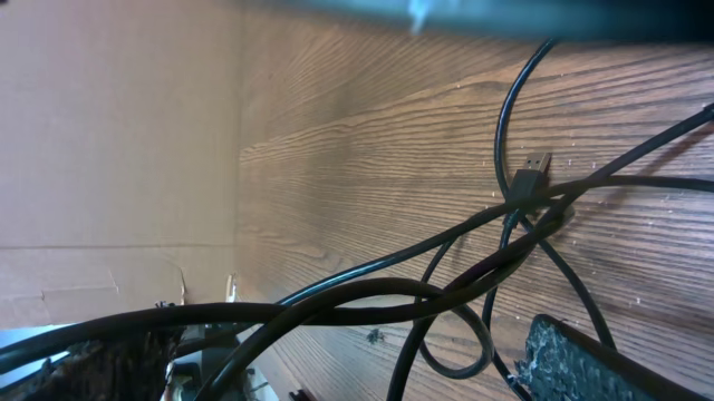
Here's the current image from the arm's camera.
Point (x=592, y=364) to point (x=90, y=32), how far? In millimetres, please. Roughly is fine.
905 millimetres
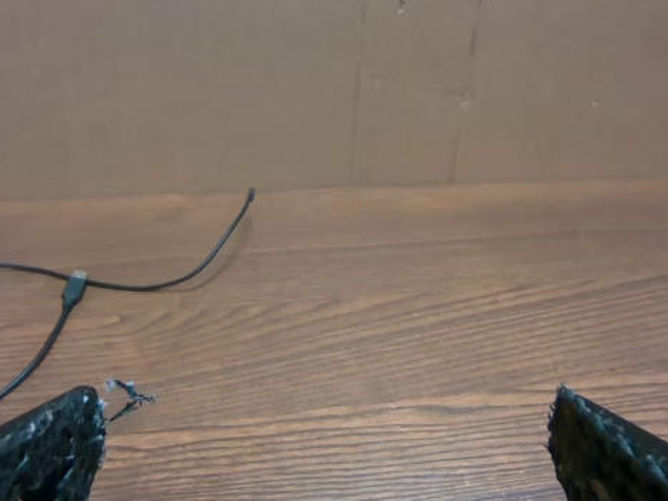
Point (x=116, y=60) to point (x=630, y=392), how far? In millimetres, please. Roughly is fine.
588 millimetres
